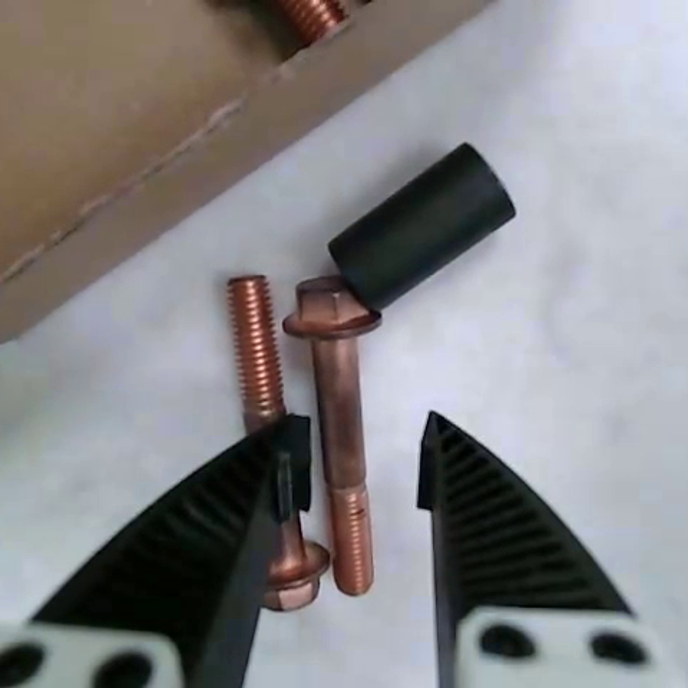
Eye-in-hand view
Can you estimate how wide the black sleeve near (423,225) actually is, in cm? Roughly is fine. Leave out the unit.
2

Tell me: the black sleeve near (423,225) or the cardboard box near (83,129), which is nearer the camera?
black sleeve

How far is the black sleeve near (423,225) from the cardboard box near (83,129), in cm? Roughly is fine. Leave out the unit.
8

